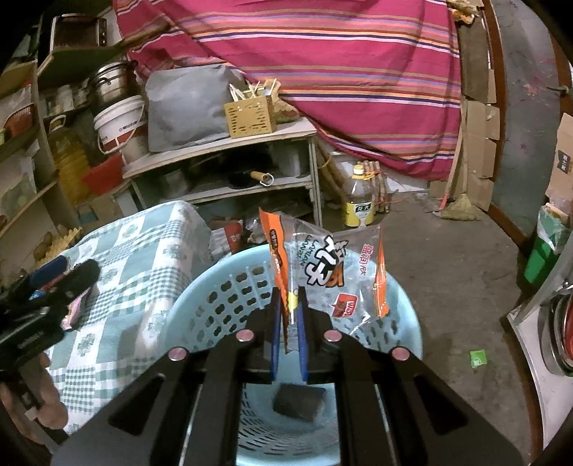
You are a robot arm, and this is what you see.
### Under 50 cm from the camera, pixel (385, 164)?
no

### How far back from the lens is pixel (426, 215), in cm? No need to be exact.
About 112 cm.

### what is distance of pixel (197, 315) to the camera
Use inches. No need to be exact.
Depth: 9 in.

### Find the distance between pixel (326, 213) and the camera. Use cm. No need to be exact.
Roughly 116 cm from the viewpoint.

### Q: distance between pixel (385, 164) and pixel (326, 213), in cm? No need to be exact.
My estimate is 45 cm.

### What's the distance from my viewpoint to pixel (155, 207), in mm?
The depth is 477 mm.

